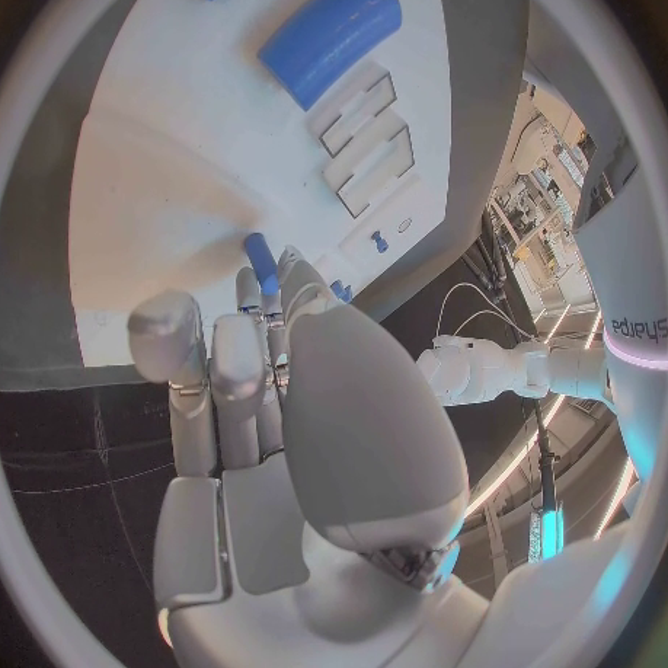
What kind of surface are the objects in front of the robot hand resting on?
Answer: They are on a smooth, pale tabletop.
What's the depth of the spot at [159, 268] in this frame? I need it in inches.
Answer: Approximately 4.2 inches.
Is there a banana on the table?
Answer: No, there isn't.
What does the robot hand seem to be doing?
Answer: It seems to be picking up or handling a small blue cylinder with its fingertips.
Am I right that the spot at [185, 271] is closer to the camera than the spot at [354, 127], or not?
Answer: No.
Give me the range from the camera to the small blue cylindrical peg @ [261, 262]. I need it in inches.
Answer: Approximately 5.0 inches.
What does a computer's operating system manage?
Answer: Its hardware and running programs.
